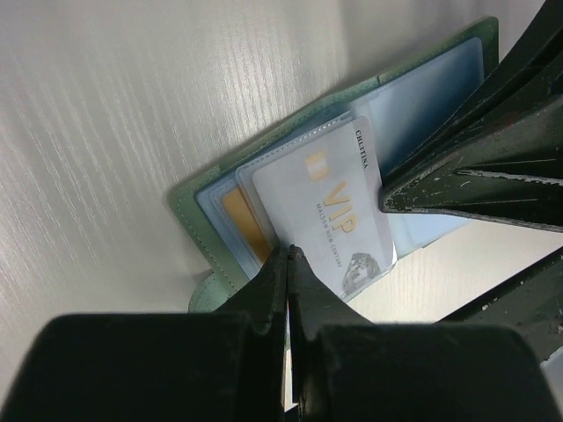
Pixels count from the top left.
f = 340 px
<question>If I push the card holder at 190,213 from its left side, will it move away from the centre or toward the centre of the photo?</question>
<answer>toward the centre</answer>
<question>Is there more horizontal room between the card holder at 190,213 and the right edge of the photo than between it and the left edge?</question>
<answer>yes</answer>
